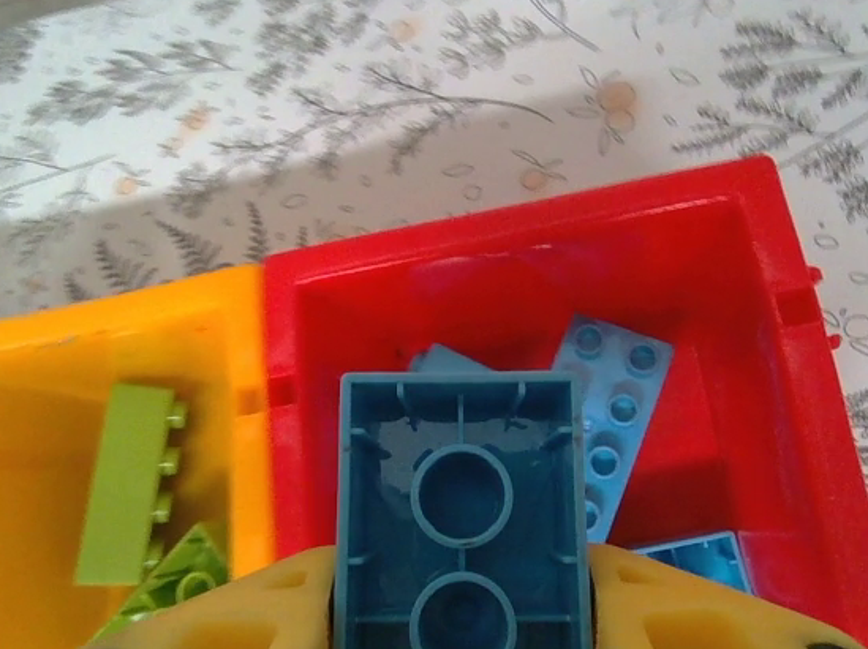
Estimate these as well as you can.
<question>If a depth cutoff kept only the closer of the blue lego located at (464, 610) and the blue brick located at (617, 365), would the blue lego located at (464, 610) be cut out?
1: no 2: yes</question>
<answer>1</answer>
<question>Which side of the blue brick located at (617, 365) needs a block so the blue lego located at (464, 610) can't slide sideways into it, left or right, from the camera's view?
1: left 2: right</question>
<answer>1</answer>
<question>If paper is unrolled rightward across the image from beyond both, which of the blue brick located at (617, 365) or the blue lego located at (464, 610) vanishes under it second?
1: the blue lego 2: the blue brick</question>
<answer>2</answer>
